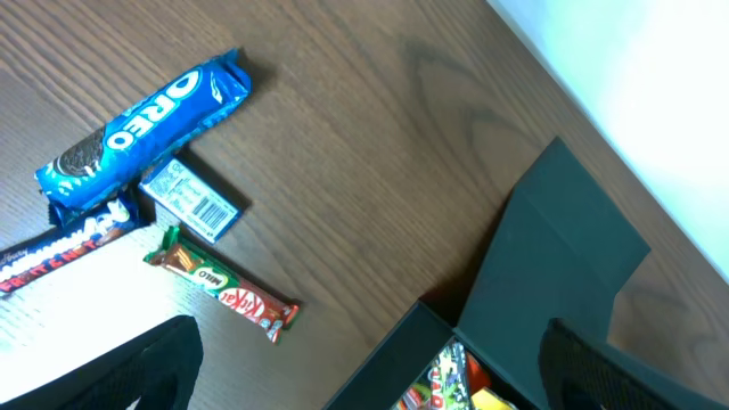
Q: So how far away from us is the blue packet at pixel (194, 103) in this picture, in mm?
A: 292 millimetres.
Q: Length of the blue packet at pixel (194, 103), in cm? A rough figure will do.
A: It's 17 centimetres long.
